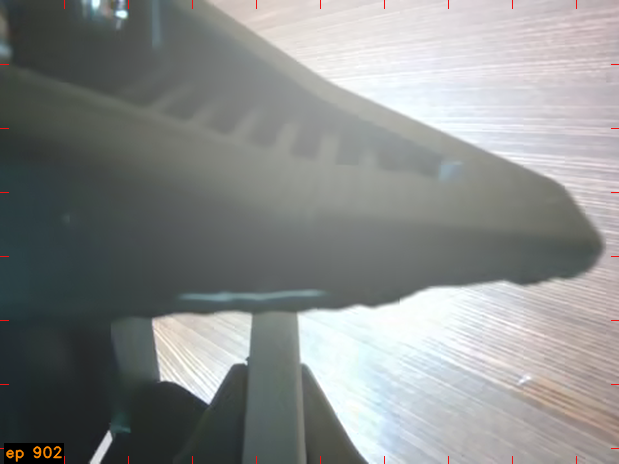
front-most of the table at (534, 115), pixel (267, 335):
pixel (267, 335)
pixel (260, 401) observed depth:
0.07 meters
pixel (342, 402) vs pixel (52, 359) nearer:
pixel (52, 359)
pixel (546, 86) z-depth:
0.30 meters
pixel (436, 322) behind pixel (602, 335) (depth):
0.06 meters
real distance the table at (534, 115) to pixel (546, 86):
0.02 meters
